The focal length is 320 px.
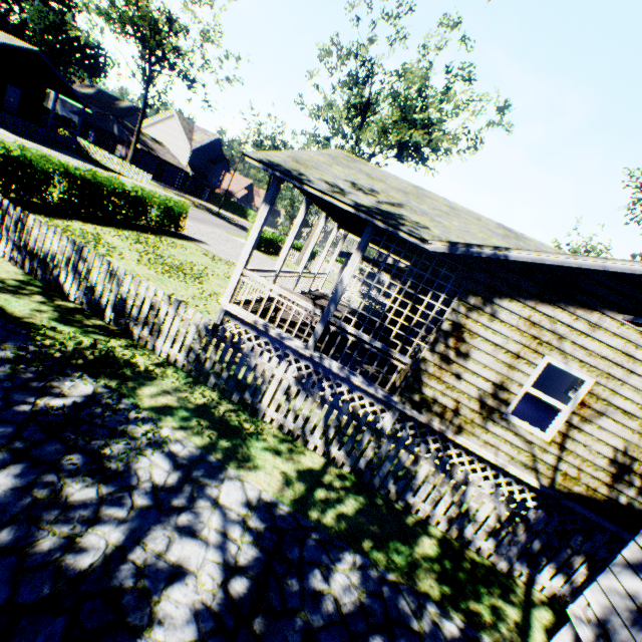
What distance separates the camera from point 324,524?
470 centimetres

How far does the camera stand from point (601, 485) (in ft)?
22.2

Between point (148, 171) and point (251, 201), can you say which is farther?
point (251, 201)

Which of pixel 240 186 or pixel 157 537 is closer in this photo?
pixel 157 537

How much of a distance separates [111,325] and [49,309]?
109cm

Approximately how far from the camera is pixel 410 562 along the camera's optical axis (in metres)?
4.80

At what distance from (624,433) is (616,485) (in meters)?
1.13

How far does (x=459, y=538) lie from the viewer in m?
5.62

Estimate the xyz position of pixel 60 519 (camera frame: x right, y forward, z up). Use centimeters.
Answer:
(-262, 323, -199)

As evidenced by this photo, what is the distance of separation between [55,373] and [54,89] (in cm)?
3740

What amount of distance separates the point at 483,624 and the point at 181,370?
636cm

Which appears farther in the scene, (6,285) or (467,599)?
(6,285)

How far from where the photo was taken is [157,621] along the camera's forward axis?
286 cm

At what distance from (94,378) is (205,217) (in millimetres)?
33657

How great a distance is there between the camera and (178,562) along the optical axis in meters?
3.36

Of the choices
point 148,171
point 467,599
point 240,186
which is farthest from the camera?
point 240,186

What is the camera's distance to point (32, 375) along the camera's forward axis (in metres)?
4.70

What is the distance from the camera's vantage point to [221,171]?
61.9 meters

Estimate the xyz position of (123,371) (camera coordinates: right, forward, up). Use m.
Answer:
(-3.48, 5.66, -0.89)

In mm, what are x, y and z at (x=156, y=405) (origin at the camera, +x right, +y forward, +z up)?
(-2720, 5324, -1406)

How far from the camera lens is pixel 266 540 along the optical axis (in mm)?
4043

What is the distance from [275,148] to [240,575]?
215 ft

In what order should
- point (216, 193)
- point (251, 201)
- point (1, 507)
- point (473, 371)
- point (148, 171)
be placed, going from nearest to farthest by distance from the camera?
point (1, 507) < point (473, 371) < point (148, 171) < point (216, 193) < point (251, 201)
